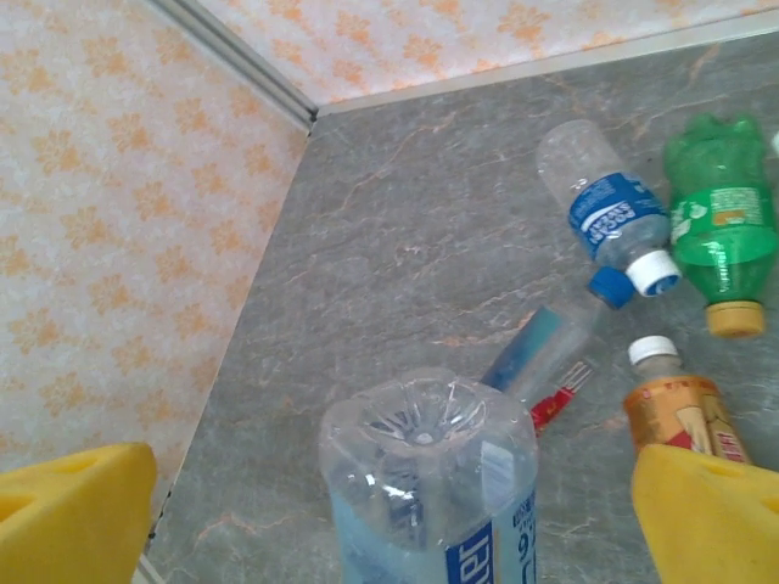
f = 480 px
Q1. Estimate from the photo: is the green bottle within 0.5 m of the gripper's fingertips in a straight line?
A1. yes

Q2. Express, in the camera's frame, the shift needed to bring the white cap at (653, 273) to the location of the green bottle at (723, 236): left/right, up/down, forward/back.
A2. right: 0.03 m / up: 0.02 m / back: 0.03 m

